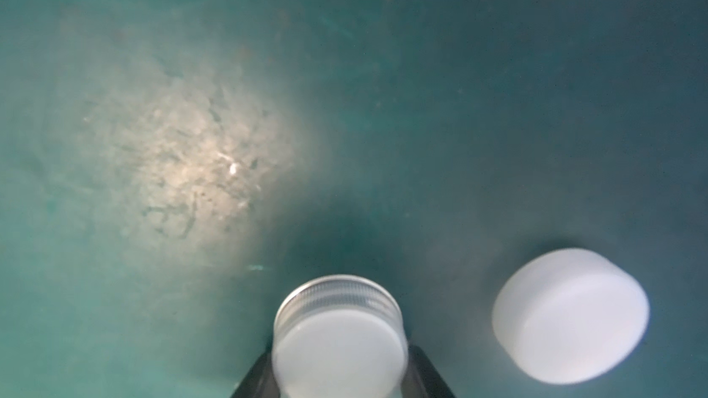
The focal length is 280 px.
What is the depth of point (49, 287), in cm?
7.8
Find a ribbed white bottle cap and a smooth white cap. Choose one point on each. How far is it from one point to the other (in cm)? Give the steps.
Ribbed white bottle cap: pixel (339, 354), depth ≈ 7.8 cm
Smooth white cap: pixel (569, 314), depth ≈ 7.6 cm
Offset across the image ≈ 6.3 cm
Depth offset = 7.8 - 7.6 = 0.2 cm
Total distance = √(offset across the image² + depth offset²) = √(6.3² + 0.2²) = 6.3 cm
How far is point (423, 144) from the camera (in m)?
0.070
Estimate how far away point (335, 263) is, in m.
0.080
